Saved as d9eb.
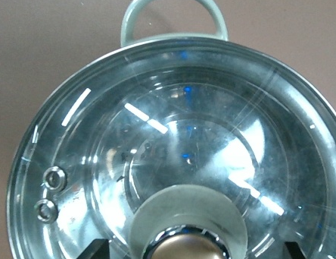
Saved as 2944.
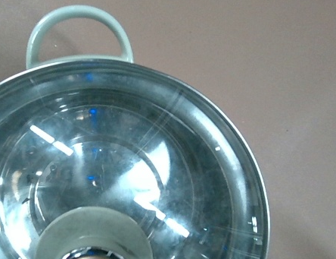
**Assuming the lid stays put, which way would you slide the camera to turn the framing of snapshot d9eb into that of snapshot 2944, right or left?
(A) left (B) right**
(B) right

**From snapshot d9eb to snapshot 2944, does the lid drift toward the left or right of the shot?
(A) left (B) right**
(A) left

